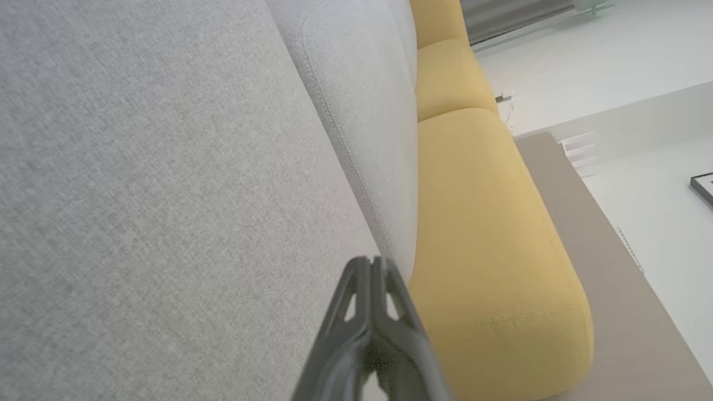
Q1. What's the depth of pixel (63, 162) in this frame? No need to be exact. Reply in plain English.
A1. Close to 150 mm.

Q2. the depth at pixel (374, 282)? No need to be exact. Reply in plain English.
A2. It's roughly 91 mm from the lens.

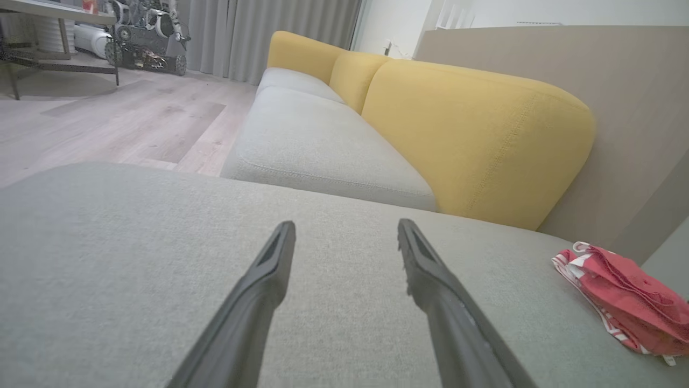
Q3. What's the depth of pixel (526, 255) in this frame? No need to be exact. Reply in plain English.
A3. Close to 447 mm.

Q4. the depth at pixel (139, 25)? No need to be exact. Reply in plain English.
A4. It's roughly 2471 mm from the lens.

